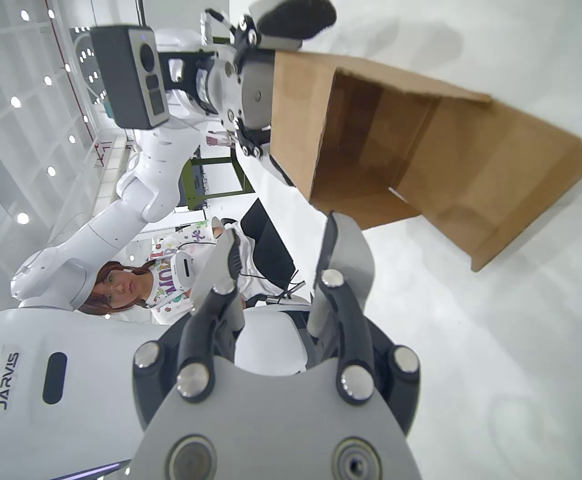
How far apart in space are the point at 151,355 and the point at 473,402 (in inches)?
8.74

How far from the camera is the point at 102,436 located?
258mm

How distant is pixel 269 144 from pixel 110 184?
24.921 feet

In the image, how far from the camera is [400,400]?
54 mm

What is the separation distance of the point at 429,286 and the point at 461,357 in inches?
2.22

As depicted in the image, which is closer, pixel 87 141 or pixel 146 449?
pixel 146 449

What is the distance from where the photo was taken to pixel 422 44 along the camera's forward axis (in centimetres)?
13.1

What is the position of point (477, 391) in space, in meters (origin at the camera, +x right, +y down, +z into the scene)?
(0.140, 0.120, 0.142)

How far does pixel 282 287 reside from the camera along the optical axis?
2.943 ft

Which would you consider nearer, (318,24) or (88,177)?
(318,24)

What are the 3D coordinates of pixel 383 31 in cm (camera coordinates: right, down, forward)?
(7.4, -14.7, 15.2)

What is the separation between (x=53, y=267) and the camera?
0.41 metres

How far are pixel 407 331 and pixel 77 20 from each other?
858.1cm

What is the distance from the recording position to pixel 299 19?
0.450 feet

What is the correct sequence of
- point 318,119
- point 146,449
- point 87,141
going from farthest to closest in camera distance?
point 87,141 > point 318,119 > point 146,449

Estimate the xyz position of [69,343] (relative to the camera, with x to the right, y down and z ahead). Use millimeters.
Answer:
(-329, 177, 302)

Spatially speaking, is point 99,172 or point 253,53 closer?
point 253,53

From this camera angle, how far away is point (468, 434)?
15.1 centimetres

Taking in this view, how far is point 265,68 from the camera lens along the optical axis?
183 millimetres

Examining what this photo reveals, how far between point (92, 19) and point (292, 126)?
8.24m

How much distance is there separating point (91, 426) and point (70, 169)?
760.3cm

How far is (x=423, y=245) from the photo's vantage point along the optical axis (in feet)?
0.54

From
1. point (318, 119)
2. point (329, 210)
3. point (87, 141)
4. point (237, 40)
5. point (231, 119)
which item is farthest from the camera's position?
point (87, 141)
